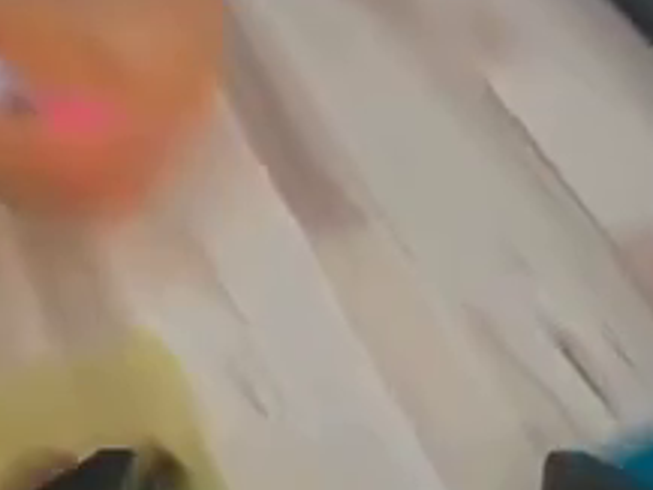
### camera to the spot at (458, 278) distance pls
The spot at (458, 278) lies at roughly 17.9 in from the camera.

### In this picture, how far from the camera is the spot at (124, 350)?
The z-distance from the camera to the spot at (124, 350) is 16.8 in.

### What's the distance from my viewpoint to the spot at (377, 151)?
The depth of the spot at (377, 151) is 19.7 in.

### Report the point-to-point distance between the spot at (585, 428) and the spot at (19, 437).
Measured in 3D, the distance from the spot at (585, 428) to the spot at (19, 437) is 9.4 in.

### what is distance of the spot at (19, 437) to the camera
The camera sees the spot at (19, 437) at a depth of 15.7 in.

